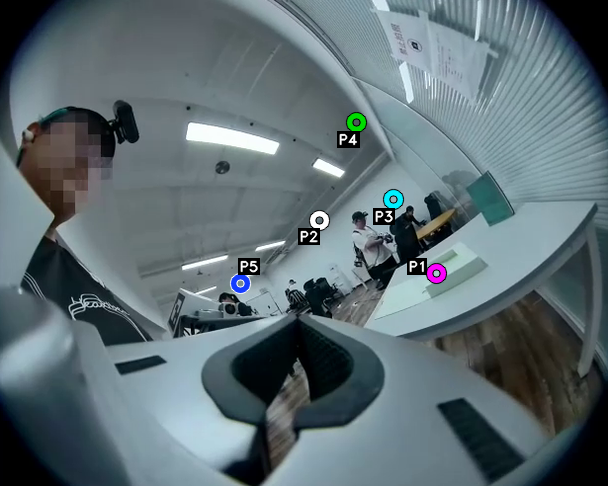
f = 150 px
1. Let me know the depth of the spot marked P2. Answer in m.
5.03 m.
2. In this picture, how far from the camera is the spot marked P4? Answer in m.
2.95 m.
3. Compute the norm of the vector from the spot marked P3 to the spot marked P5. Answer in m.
6.27 m.
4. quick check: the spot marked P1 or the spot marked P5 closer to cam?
The spot marked P1.
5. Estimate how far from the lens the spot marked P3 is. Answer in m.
3.75 m.
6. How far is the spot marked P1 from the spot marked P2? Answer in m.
4.52 m.
